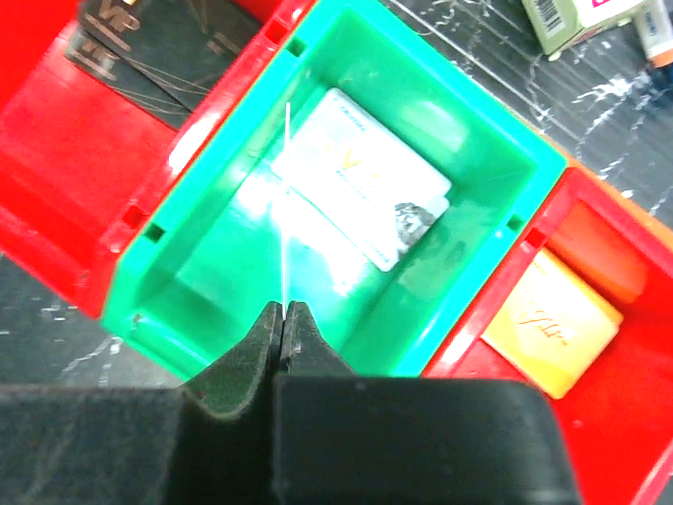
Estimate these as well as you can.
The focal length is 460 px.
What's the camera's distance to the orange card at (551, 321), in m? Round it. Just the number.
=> 0.25
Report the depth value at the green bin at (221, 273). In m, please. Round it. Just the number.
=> 0.25
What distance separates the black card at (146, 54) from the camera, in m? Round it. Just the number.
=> 0.23
